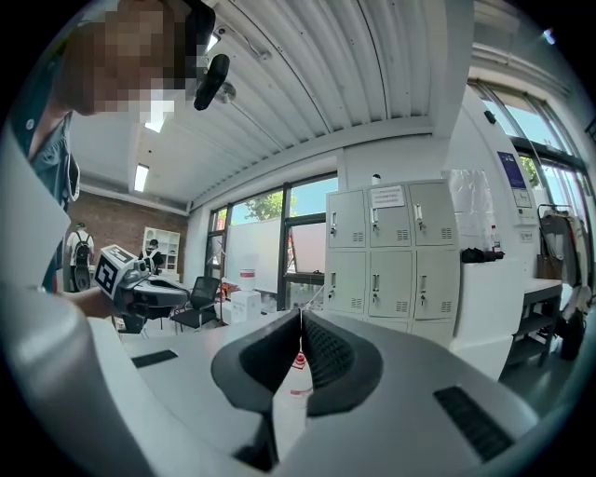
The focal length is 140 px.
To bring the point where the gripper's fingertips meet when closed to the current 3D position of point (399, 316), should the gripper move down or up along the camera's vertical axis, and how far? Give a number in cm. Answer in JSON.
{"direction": "down", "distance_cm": 45.4}

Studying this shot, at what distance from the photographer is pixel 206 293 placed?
1927 mm

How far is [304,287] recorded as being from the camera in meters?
2.123

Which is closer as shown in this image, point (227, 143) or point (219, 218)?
point (227, 143)

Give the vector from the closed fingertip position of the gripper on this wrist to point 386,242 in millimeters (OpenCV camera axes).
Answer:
(598, -29, 766)

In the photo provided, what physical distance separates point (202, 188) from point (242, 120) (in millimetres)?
2515

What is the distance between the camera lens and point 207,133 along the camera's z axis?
1.523 m

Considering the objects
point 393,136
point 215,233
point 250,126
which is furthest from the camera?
point 215,233

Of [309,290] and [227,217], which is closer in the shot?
[309,290]

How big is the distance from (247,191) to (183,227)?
3008 millimetres

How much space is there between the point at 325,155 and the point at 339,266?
5.208 ft

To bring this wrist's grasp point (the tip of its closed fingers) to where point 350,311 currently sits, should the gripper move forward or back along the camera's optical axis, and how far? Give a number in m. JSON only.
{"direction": "forward", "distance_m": 0.809}

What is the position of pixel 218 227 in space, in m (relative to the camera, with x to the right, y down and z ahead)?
(-2.275, -0.317, 3.580)

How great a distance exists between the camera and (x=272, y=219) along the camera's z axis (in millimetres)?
2497

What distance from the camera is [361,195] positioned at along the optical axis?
1.010 m

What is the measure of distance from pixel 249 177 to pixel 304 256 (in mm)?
1801

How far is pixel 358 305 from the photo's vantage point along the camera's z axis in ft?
2.938

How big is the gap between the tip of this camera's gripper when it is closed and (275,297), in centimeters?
235.5

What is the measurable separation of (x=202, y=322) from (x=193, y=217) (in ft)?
11.921

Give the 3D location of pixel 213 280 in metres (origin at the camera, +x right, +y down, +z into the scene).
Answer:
(-1.422, 0.686, 2.052)

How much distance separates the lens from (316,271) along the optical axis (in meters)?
2.078

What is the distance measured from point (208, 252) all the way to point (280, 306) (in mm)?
2861

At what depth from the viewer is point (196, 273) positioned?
3275 mm

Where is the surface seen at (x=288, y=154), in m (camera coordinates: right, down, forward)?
(-0.191, -1.343, 2.020)

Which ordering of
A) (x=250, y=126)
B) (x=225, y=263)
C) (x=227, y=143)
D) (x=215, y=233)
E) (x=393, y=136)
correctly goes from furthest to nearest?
(x=215, y=233) → (x=225, y=263) → (x=227, y=143) → (x=250, y=126) → (x=393, y=136)

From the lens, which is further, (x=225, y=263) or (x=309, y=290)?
(x=225, y=263)

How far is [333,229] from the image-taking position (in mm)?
1081
